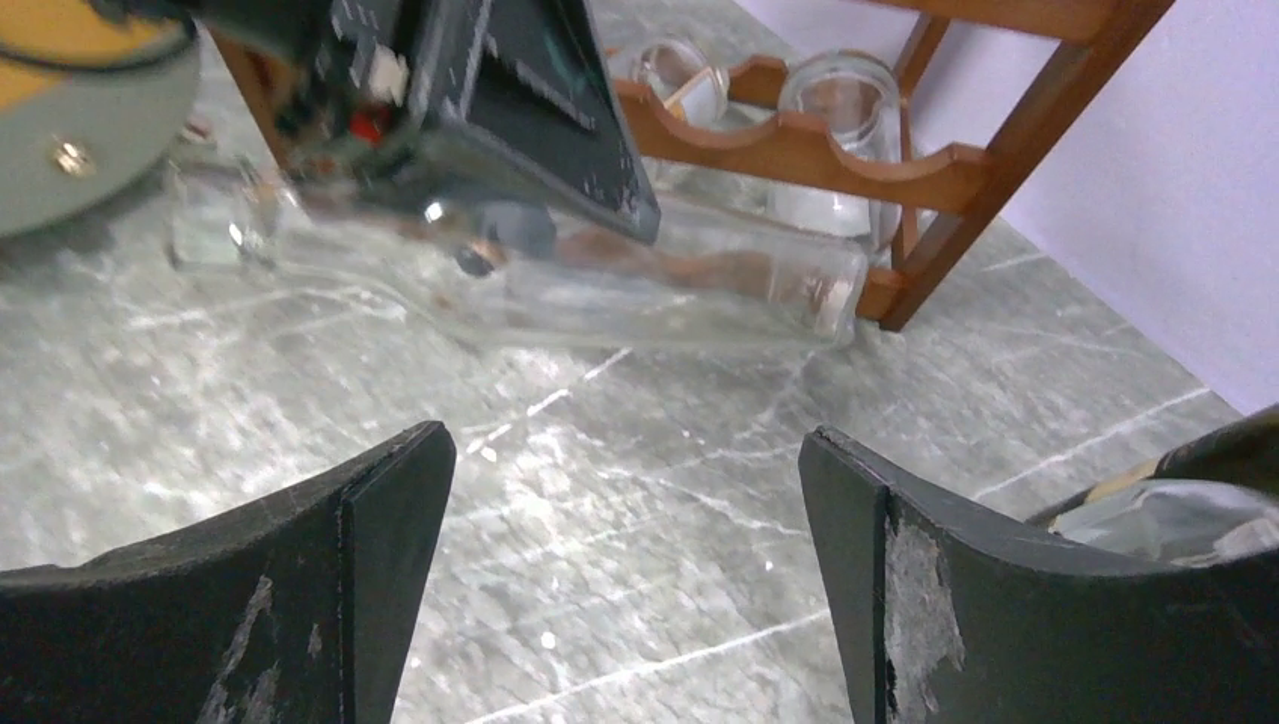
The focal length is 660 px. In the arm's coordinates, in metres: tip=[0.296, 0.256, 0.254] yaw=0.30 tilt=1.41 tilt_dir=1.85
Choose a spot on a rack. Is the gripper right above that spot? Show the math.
Rack: pixel (961, 181)
Where the gripper would land: (592, 620)
Offset right in the picture ≈ 0.186 m
Offset up in the picture ≈ 0.206 m
Picture right, in the arm's axes = (cos(yaw), sin(yaw)) = (cos(0.30), sin(0.30)) = (0.955, 0.296)
Picture up, in the arm's axes = (-sin(yaw), cos(yaw)) = (-0.296, 0.955)
Move = offset right × picture right + offset up × picture up = 0.186 × (0.955, 0.296) + 0.206 × (-0.296, 0.955) = (0.117, 0.252) m
Goal = tip + move = (0.296, 0.256) + (0.117, 0.252) = (0.413, 0.508) m
Distance to move = √(0.117² + 0.252²) = 0.278 m
Lined up (within 0.02 m)? 0.278 ≥ 0.02, so no
